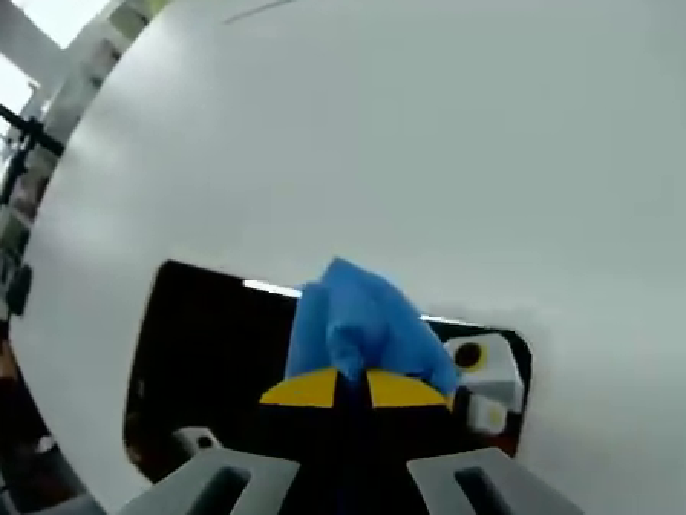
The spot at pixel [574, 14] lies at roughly 6in from the camera.
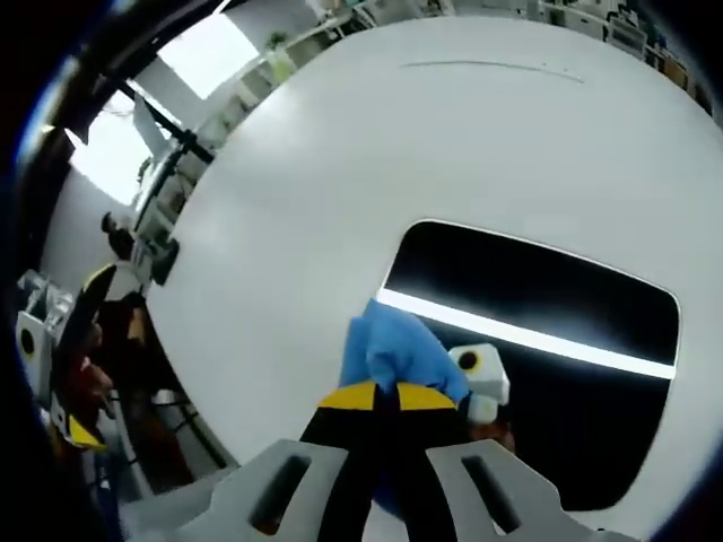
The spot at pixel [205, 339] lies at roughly 9in from the camera.
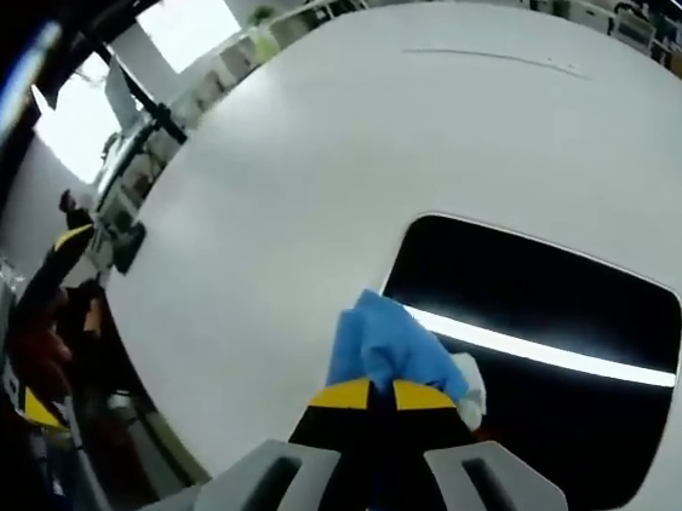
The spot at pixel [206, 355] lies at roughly 7in from the camera.
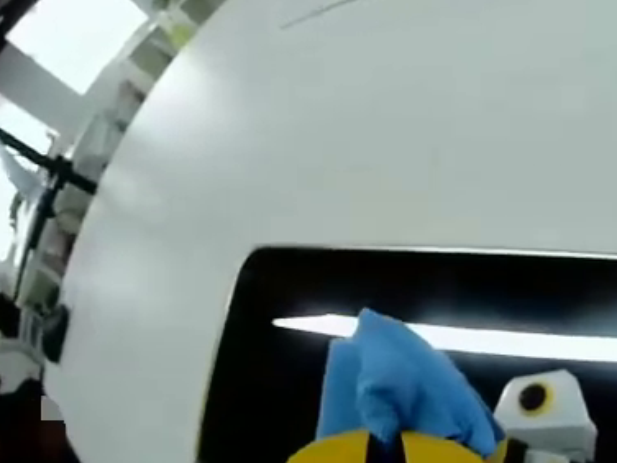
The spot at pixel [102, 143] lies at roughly 151in from the camera.
